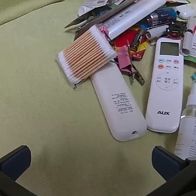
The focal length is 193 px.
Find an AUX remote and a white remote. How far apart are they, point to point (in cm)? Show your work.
AUX remote: pixel (165, 87), depth ≈ 24.3 cm
White remote: pixel (117, 102), depth ≈ 23.2 cm
Difference in the image plane ≈ 7.1 cm
Depth difference = 24.3 - 23.2 = 1.1 cm
Total distance = sqrt(difference in the image plane^2 + depth difference^2) = sqrt(7.1^2 + 1.1^2) = 7.2 cm
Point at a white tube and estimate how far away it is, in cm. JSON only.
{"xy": [132, 15], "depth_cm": 29.0}
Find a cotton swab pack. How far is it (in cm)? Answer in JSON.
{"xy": [86, 56], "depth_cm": 24.7}
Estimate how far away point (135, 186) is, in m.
0.19
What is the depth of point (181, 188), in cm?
6.8
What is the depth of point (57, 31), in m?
0.34
